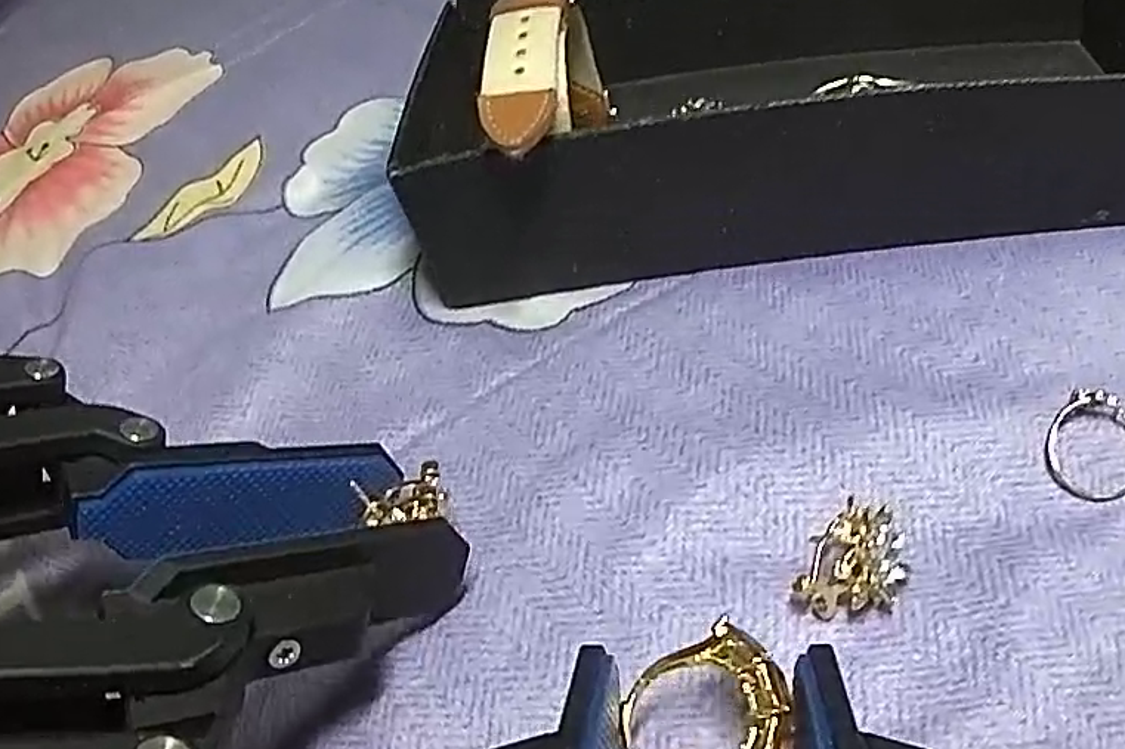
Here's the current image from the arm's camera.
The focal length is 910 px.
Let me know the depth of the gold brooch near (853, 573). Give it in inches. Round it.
6 inches
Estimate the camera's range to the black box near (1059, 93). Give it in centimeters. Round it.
17 centimeters
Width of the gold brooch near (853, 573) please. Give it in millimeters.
17 millimeters
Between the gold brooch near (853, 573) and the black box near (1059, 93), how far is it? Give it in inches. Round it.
4 inches
